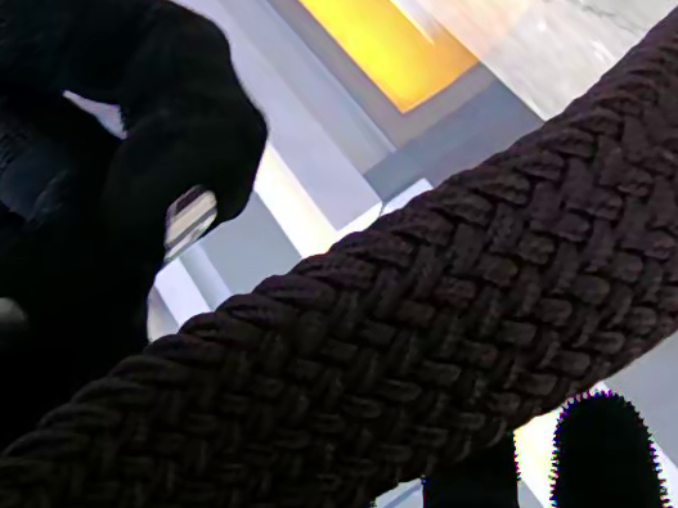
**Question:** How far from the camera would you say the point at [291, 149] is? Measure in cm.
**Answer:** 52.3

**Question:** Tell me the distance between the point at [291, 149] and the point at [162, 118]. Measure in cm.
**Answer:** 42.9

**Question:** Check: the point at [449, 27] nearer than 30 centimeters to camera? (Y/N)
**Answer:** N

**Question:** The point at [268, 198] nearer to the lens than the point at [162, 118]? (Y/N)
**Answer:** N

